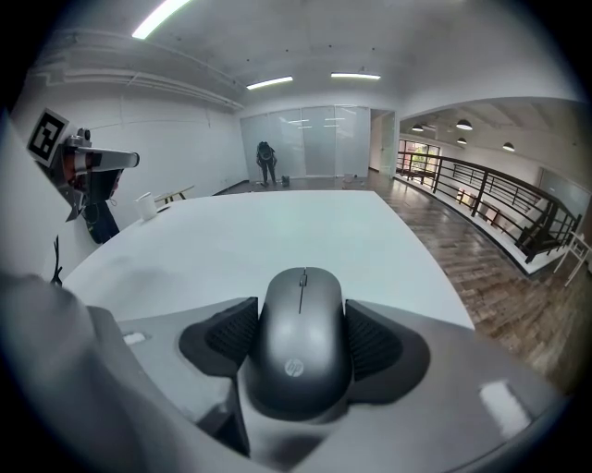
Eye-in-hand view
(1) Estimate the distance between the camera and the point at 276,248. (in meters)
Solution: 0.19 meters
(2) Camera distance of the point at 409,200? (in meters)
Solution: 2.15 meters
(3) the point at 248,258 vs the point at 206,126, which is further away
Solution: The point at 206,126
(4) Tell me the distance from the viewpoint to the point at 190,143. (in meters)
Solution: 2.17 meters
